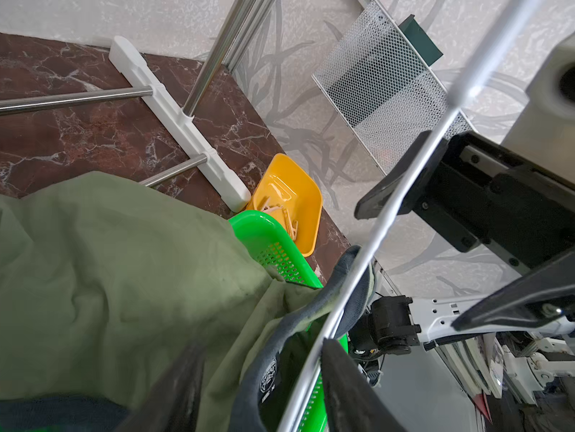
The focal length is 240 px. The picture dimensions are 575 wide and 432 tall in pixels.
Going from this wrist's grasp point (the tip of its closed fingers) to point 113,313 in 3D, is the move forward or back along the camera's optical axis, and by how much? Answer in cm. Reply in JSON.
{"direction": "forward", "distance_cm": 9.0}

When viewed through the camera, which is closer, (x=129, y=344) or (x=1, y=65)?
(x=129, y=344)

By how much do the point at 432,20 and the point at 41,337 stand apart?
796 millimetres

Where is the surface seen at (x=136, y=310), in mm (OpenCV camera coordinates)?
(-131, 76, 196)

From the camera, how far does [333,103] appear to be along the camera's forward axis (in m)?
0.589

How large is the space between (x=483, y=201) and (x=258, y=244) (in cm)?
31.0

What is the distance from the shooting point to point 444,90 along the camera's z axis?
0.541m

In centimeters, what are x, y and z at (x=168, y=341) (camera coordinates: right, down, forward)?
(-10.7, 10.4, 20.6)

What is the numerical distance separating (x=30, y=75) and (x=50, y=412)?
44.3cm

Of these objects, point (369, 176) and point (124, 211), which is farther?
point (369, 176)

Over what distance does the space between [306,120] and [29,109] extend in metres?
0.638

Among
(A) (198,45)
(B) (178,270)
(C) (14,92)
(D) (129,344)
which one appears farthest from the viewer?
(A) (198,45)

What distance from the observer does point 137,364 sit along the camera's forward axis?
189mm

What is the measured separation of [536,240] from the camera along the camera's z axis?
167 mm

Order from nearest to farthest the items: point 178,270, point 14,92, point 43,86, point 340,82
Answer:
1. point 178,270
2. point 14,92
3. point 43,86
4. point 340,82

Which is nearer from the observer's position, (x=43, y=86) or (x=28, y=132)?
(x=28, y=132)

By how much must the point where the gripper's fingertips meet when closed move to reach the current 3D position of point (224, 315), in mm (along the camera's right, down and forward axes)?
(-56, 45, 147)

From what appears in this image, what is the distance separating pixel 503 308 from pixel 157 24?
0.729m

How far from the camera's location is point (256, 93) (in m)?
0.806

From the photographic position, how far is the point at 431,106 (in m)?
0.558

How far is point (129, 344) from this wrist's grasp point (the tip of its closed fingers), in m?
0.161

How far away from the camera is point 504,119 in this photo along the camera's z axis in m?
0.569

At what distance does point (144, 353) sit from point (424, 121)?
64.3cm

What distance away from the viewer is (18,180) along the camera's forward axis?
267 millimetres

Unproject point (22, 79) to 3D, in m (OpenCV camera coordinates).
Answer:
(-0.396, -0.192, 0.321)

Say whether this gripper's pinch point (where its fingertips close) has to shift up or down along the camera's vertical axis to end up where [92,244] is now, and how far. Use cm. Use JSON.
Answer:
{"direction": "up", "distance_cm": 2.5}

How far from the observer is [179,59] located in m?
0.604
